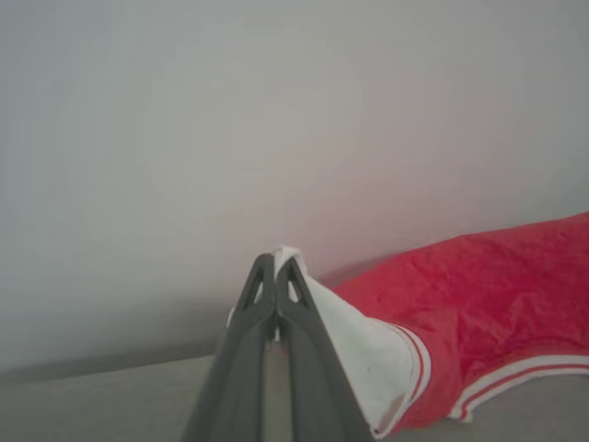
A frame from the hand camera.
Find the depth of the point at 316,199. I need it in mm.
257 mm or so.
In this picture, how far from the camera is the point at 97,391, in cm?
Roughly 22.1 cm.
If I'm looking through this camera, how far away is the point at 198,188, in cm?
Roughly 23.4 cm from the viewpoint.
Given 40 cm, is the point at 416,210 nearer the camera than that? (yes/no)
Yes.
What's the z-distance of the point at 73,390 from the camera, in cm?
I'd estimate 22.1 cm.
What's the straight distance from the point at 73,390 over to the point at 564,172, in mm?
It comes to 482 mm.
